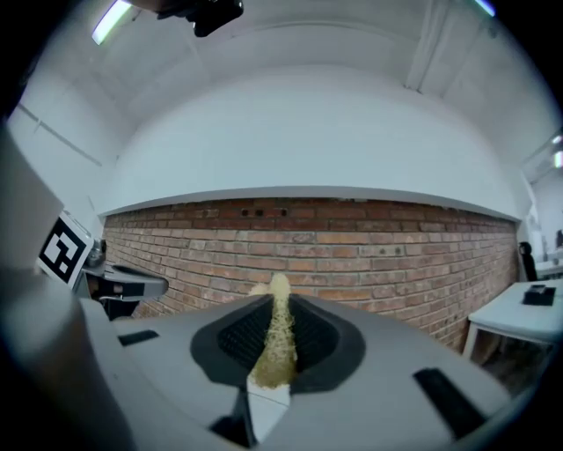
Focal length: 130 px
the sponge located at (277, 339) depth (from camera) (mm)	90
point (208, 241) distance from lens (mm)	623
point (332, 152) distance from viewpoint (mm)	504
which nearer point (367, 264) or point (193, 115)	point (367, 264)
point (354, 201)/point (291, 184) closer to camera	point (291, 184)
